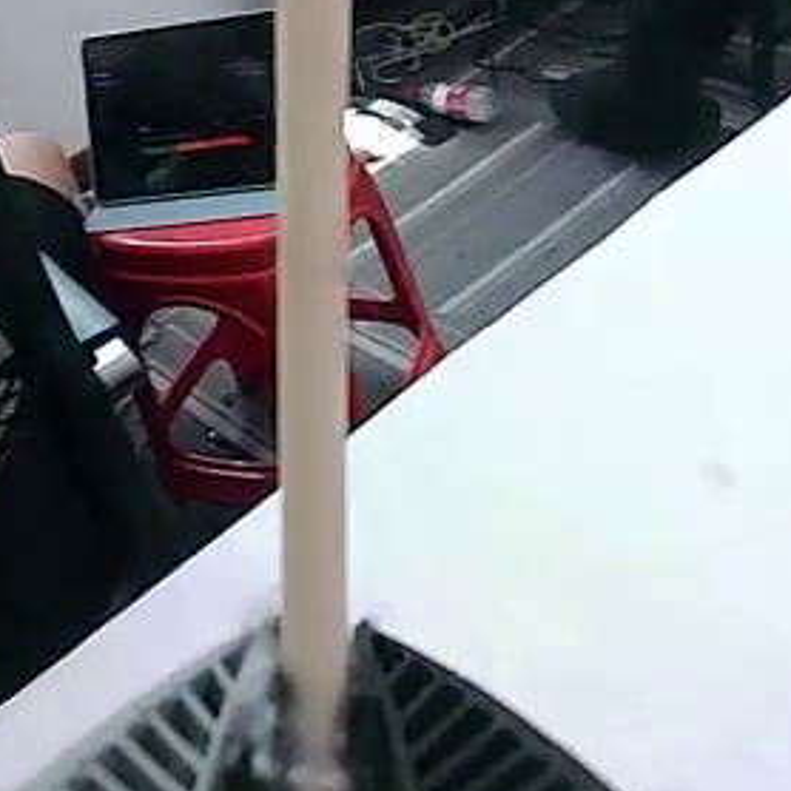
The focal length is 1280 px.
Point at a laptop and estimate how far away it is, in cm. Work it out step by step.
Pixel: (180, 92)
Opposite edges: (178, 27), (185, 223)
Size in the image = sqrt((185 - 178)^2 + (223 - 27)^2) = 196 px
Actual size ≈ 24.0 cm
Distance = focal length * actual size / size in the image = 1280 * 24.0 / 196 = 156.7 cm
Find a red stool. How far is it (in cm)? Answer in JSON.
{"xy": [217, 268], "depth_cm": 143.7}
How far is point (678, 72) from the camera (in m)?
2.201
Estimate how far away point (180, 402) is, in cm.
168.3
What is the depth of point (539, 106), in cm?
246.7
